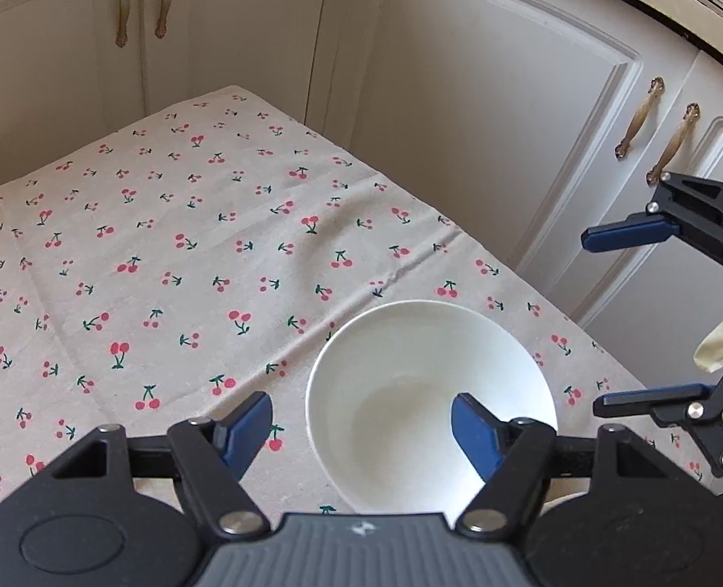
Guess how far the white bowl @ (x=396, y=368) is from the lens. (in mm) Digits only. 181
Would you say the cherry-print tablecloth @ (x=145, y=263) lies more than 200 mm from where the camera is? Yes.
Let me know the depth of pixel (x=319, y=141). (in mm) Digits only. 363
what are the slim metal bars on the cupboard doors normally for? pulling the doors open
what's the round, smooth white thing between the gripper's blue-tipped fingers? a white bowl
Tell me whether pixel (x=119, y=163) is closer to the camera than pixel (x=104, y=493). No.
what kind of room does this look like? It looks like a kitchen with pale panelled cupboards.
